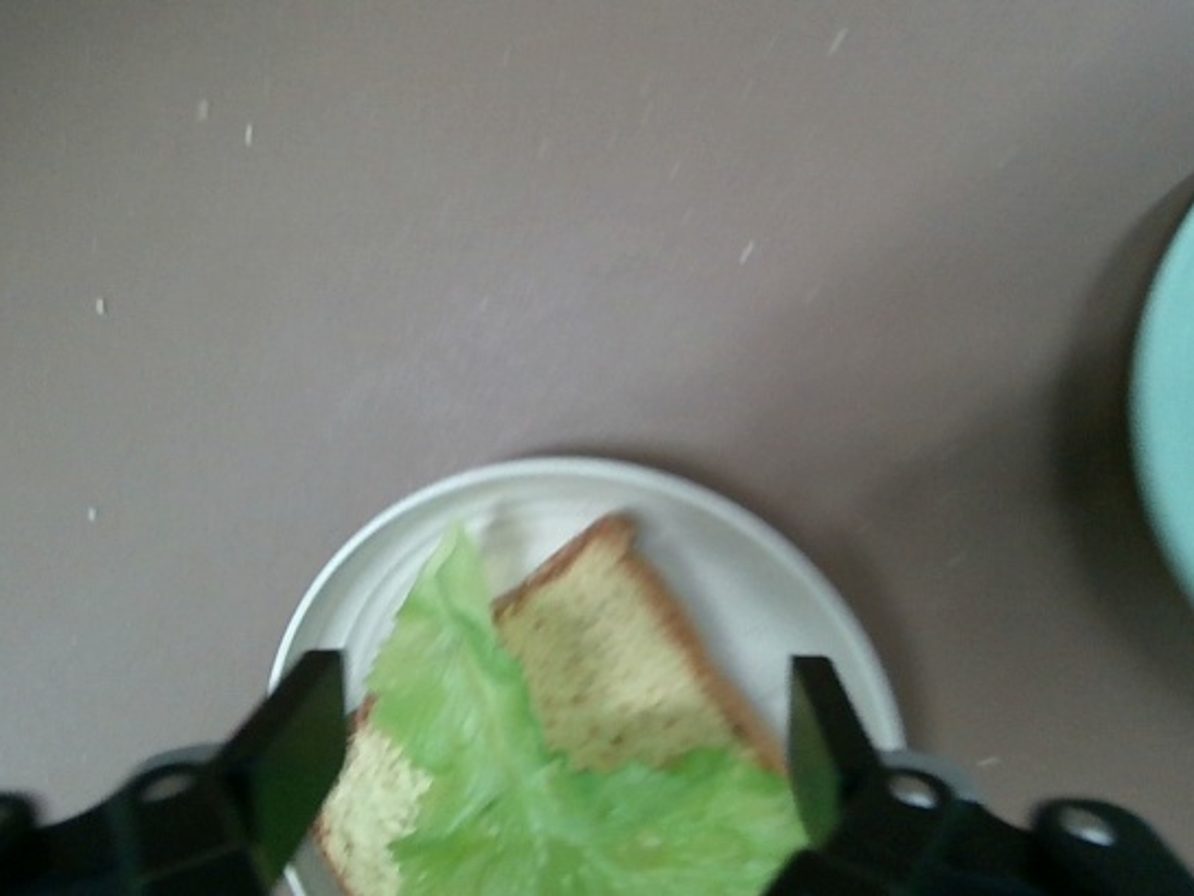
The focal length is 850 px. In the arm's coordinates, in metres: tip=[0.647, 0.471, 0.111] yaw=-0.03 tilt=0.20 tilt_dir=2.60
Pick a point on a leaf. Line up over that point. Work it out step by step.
Leaf: at (559, 789)
Where the gripper would land: (648, 562)
Gap right in the image ≈ -0.022 m
Gap up in the image ≈ -0.059 m
Image right, in the arm's axes = (cos(yaw), sin(yaw)) = (cos(-0.03), sin(-0.03)) = (1.000, -0.030)
Image up, in the arm's axes = (-sin(yaw), cos(yaw)) = (0.030, 1.000)
Move = gap right · image right + gap up · image up = -0.022 · (1.000, -0.030) + (-0.059) · (0.030, 1.000) = (-0.024, -0.058) m
New position = tip + move = (0.647, 0.471) + (-0.024, -0.058) = (0.623, 0.413) m
Length of the move = √((-0.024)² + (-0.058)²) = 0.063 m
Lined up before moving (within 0.02 m)? 0.063 ≥ 0.02, so no
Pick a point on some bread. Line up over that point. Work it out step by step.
Bread: at (605, 651)
Where the gripper would land: (648, 562)
Gap right in the image ≈ -0.012 m
Gap up in the image ≈ -0.026 m
Image right, in the arm's axes = (cos(yaw), sin(yaw)) = (cos(-0.03), sin(-0.03)) = (1.000, -0.030)
Image up, in the arm's axes = (-sin(yaw), cos(yaw)) = (0.030, 1.000)
Move = gap right · image right + gap up · image up = -0.012 · (1.000, -0.030) + (-0.026) · (0.030, 1.000) = (-0.013, -0.026) m
New position = tip + move = (0.647, 0.471) + (-0.013, -0.026) = (0.634, 0.445) m
Length of the move = √((-0.013)² + (-0.026)²) = 0.029 m
Lined up before moving (within 0.02 m)? 0.029 ≥ 0.02, so no
